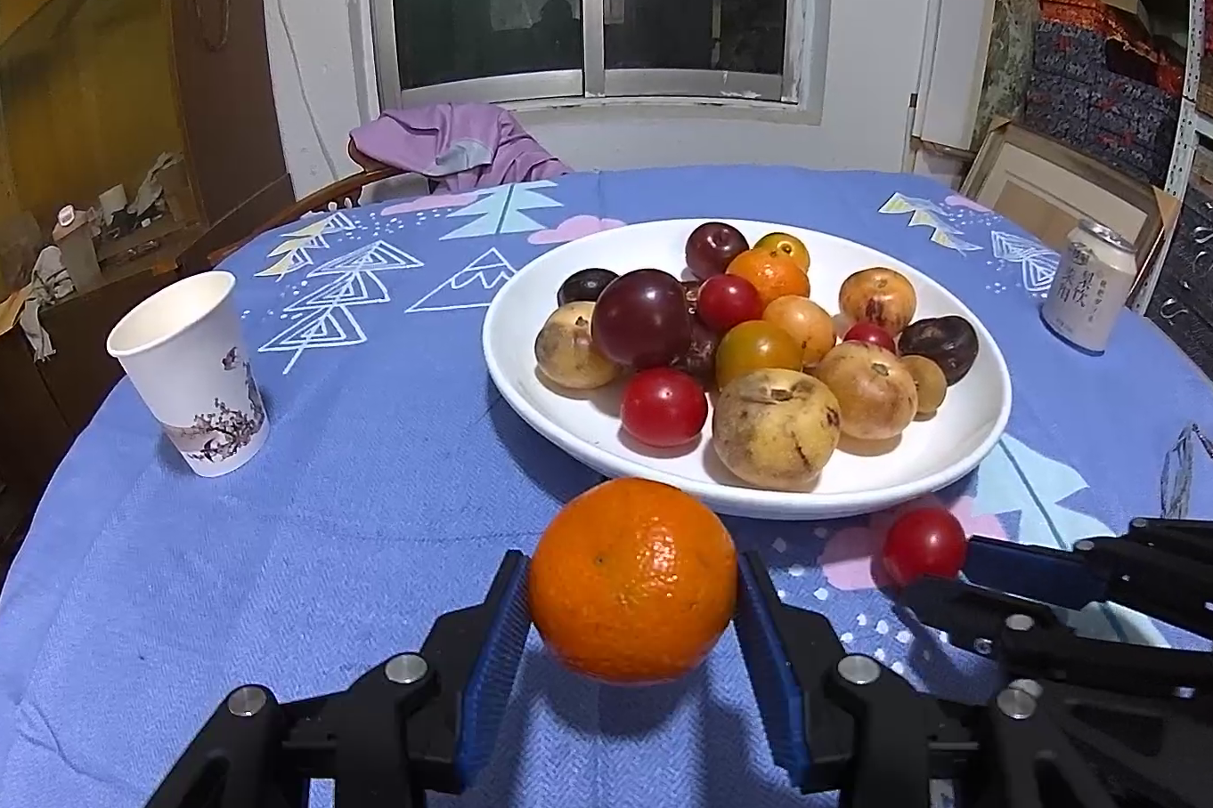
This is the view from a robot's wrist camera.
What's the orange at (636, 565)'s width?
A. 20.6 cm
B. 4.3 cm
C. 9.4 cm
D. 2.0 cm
B. 4.3 cm

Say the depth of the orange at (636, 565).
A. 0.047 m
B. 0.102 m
B. 0.102 m

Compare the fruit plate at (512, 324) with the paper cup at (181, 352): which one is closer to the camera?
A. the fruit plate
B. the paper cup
B. the paper cup

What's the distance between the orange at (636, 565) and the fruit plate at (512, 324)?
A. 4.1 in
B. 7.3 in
B. 7.3 in

